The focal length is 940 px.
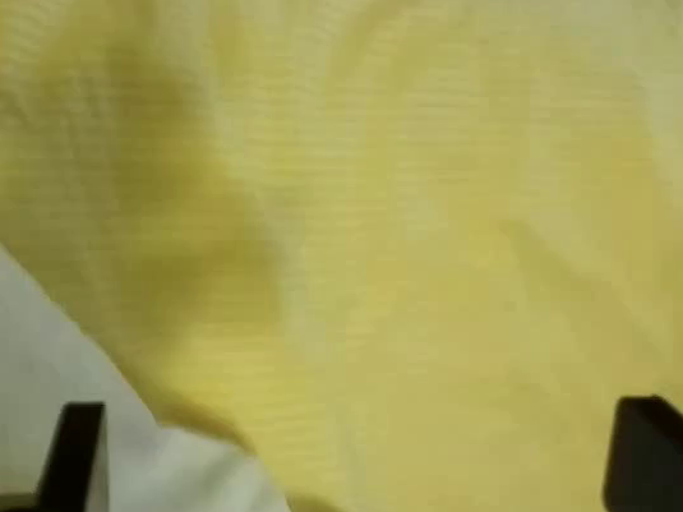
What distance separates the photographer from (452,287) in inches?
23.02

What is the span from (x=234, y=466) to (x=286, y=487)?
5.6cm

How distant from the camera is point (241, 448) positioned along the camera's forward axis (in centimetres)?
48.9

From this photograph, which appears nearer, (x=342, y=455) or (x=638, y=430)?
(x=638, y=430)

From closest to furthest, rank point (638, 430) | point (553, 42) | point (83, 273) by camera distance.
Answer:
point (638, 430) < point (83, 273) < point (553, 42)

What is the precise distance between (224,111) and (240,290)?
9.8 centimetres

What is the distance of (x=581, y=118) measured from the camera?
2.123 ft

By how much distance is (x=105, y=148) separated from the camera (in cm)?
47.1

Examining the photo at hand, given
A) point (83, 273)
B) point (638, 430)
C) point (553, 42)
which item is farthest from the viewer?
point (553, 42)

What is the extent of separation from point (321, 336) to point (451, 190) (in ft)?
0.424

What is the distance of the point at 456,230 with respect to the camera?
0.591 metres

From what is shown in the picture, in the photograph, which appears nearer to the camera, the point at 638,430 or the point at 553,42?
the point at 638,430

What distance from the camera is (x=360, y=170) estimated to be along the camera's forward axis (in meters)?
0.556

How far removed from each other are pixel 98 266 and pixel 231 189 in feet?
0.287

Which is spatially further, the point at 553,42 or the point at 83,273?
the point at 553,42

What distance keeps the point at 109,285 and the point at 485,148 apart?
0.261 metres

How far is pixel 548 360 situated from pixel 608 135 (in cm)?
15.5

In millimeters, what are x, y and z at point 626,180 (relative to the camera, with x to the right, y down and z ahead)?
(184, -48, 663)

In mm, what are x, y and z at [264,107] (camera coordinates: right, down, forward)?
(-43, -82, 525)

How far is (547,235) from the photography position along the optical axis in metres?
0.628

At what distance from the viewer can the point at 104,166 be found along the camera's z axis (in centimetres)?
47.0

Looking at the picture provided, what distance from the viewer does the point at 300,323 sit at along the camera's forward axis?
524 mm

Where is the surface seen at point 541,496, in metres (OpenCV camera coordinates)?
(0.121, 0.149, 0.597)
